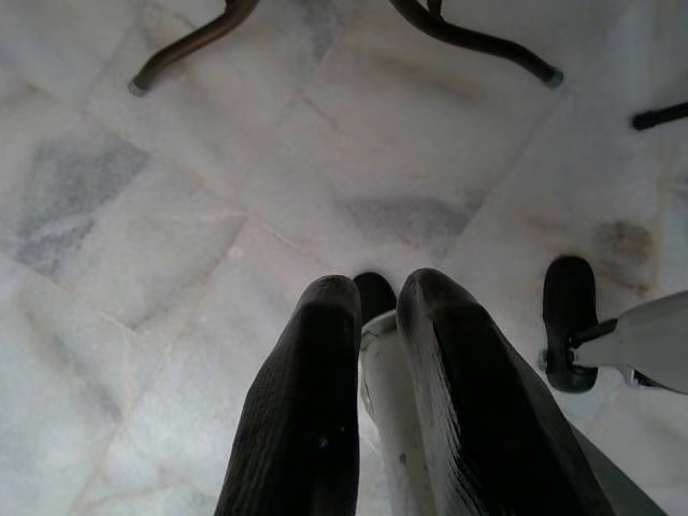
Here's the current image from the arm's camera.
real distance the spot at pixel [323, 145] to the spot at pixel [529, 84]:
31.7 centimeters
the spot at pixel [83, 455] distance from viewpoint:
66.8 centimeters
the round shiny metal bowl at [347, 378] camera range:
no round shiny metal bowl in view
